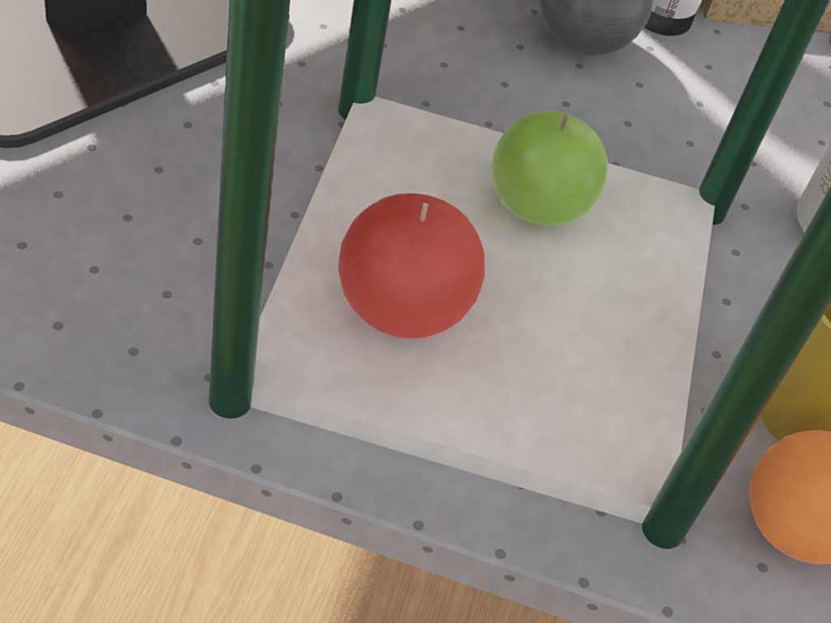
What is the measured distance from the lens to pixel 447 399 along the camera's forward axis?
0.65 m

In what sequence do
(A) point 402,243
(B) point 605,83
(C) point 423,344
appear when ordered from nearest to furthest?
(A) point 402,243 < (C) point 423,344 < (B) point 605,83

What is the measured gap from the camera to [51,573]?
1350mm

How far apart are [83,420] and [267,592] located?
0.79m

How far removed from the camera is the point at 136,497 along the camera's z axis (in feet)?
4.66

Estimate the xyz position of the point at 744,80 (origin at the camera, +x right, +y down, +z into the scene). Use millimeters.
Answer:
(219, -154, 868)

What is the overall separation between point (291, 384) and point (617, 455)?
0.537ft

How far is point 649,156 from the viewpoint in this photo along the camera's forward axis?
80.6cm

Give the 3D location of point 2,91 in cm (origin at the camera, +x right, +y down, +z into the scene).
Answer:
(-23.5, -12.5, 74.2)

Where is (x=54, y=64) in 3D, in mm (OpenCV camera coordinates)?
(-211, -145, 762)

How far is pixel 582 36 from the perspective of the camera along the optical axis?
32.32 inches

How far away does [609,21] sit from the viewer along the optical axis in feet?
2.66

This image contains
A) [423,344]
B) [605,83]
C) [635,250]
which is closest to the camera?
[423,344]

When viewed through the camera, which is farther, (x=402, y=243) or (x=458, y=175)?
(x=458, y=175)

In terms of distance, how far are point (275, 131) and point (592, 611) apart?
10.89 inches

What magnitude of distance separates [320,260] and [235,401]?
101 millimetres

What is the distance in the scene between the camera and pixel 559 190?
0.69 m

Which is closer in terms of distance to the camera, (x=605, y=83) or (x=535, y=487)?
(x=535, y=487)

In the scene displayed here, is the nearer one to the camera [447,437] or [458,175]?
[447,437]

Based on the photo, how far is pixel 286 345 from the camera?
2.136ft

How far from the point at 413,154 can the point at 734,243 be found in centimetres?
19.7

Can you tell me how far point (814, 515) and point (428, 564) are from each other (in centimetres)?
18.1

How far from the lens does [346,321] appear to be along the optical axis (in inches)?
26.24
